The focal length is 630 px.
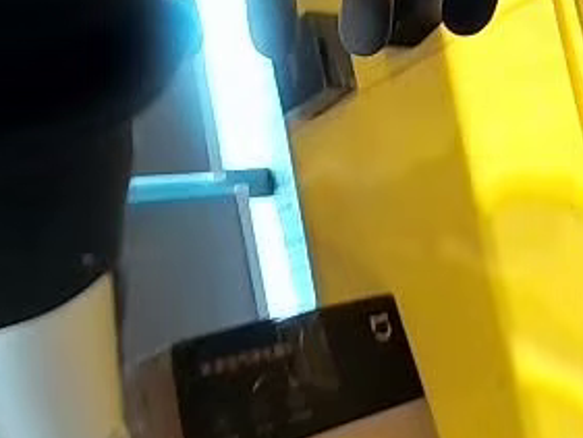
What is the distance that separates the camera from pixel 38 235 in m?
0.073

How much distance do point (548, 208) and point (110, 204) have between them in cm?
48.1

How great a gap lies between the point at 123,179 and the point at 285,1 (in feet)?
0.247

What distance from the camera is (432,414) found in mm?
631

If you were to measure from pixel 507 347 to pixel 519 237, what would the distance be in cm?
9.9

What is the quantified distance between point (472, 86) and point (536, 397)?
26.9cm

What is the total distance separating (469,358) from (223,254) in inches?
17.65

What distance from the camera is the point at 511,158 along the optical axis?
521 millimetres

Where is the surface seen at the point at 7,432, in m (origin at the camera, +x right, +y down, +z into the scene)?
(-0.038, 0.028, 0.091)

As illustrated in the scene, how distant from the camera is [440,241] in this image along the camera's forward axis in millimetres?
599

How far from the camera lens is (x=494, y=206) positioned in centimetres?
54.2

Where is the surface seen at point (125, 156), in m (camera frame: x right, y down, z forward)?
(-0.020, -0.008, 0.078)

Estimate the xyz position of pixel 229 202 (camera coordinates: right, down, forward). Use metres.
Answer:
(-0.093, -0.027, 0.959)

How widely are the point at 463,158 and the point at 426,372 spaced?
0.217 metres

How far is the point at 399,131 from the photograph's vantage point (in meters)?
0.625

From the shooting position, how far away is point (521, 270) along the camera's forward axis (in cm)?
52.8

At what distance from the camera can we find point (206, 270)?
924mm

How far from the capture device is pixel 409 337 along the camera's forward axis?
65.1 centimetres
